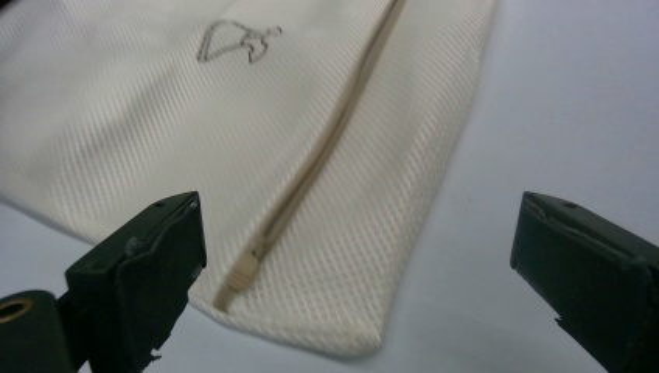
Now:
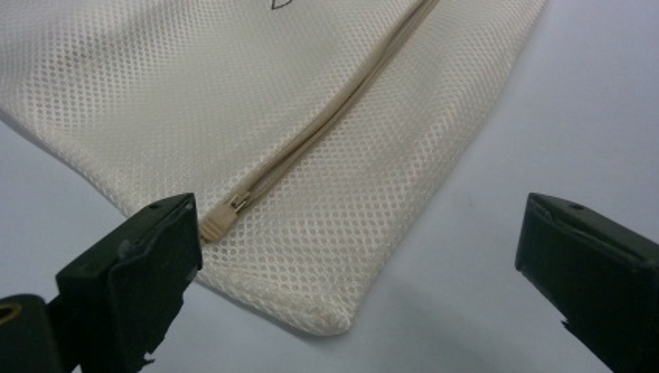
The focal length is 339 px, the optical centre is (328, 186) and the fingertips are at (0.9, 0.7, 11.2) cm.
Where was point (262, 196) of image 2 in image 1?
[277, 238]
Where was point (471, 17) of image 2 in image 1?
[432, 24]
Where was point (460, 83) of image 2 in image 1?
[434, 88]
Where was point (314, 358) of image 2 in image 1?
out of view
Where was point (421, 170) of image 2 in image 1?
[415, 180]
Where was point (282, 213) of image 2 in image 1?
[298, 250]
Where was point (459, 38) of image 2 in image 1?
[424, 46]
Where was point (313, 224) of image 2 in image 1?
[327, 254]
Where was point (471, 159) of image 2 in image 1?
[460, 158]
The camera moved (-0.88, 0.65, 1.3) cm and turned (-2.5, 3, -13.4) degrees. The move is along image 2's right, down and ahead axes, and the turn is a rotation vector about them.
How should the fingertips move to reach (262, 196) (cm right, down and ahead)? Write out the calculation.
In image 1: (277, 238)
Lens distortion: small
With the camera's turn undone = (277, 238) rotated by (2.5, -3, 13.4) degrees = (250, 208)
Disparity in x = 250 - 262 = -12 px
Pixels from centre = 250 - 328 = -78 px
Depth = (focal length * move right - pixels from centre * move ahead) / disparity = (339 * (-0.88) - (-78) * 1.3) / (-12) = (-298.32 - (-101.4)) / (-12) = -196.92 / (-12) = 16.4 cm
Right of the camera = (x - centre x) * depth / focal length = (262 - 328) * 16.4 / 339 = -3.2 cm
Down from the camera = (y - centre y) * depth / focal length = (196 - 186) * 16.4 / 339 = 0.5 cm
From the fingertips = (right, down, depth) - fingertips = (-3.2, 0.5, 16.4) - (0.9, 0.7, 11.2) = (-4.1, -0.2, 5.2) cm
Between the fingers? no
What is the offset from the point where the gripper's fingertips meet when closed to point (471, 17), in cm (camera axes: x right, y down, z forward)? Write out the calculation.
In image 1: (432, 24)
Lens distortion: small
With the camera's turn undone = (432, 24) rotated by (2.5, -3, 13.4) degrees = (451, 35)
Disparity in x = 451 - 471 = -20 px
Pixels from centre = 451 - 328 = 123 px
Depth = (focal length * move right - pixels from centre * move ahead) / disparity = (339 * (-0.88) - 123 * 1.3) / (-20) = (-298.32 - 159.9) / (-20) = -458.22 / (-20) = 22.9 cm
Right of the camera = (x - centre x) * depth / focal length = (471 - 328) * 22.9 / 339 = 9.7 cm
Down from the camera = (y - centre y) * depth / focal length = (17 - 186) * 22.9 / 339 = -11.4 cm
From the fingertips = (right, down, depth) - fingertips = (9.7, -11.4, 22.9) - (0.9, 0.7, 11.2) = (8.8, -12.1, 11.7) cm
Between the fingers? no
